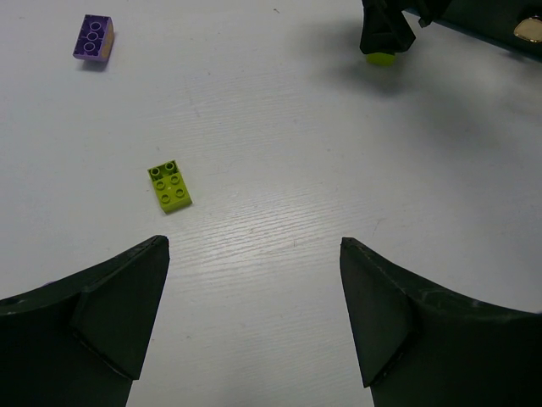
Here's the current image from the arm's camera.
Query: Tool tip moves 8 centimeters along its heading. Still short of the small green lego at (x=170, y=188) afterwards?
[A] Yes
[B] No
Result: [A]
Query: What lateral correction lines the TCP up with the purple lego at (x=95, y=41)?
[A] right 20.4 centimeters
[B] left 20.4 centimeters
Result: [B]
Query: how much to nudge the hand left or right for the small green lego at (x=170, y=188)
[A] right 9.5 centimeters
[B] left 9.5 centimeters
Result: [B]
Query: How much more forward travel do the fingers need to be level with the purple lego at (x=95, y=41)?
[A] 32.7 centimeters
[B] 15.1 centimeters
[C] 70.8 centimeters
Result: [A]
